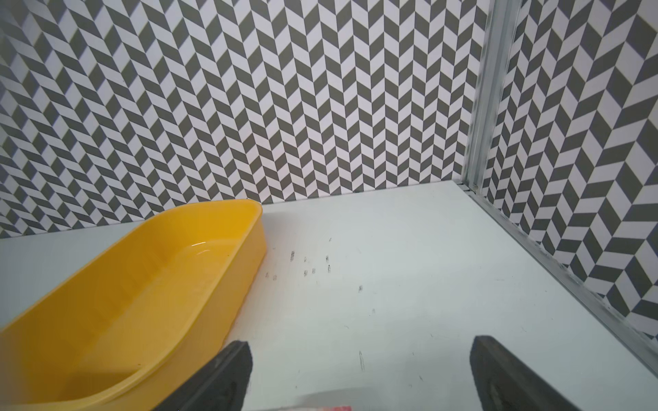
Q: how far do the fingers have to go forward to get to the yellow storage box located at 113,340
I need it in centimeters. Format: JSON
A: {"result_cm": 9}
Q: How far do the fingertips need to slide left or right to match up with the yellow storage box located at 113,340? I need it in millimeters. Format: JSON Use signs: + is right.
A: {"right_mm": -232}
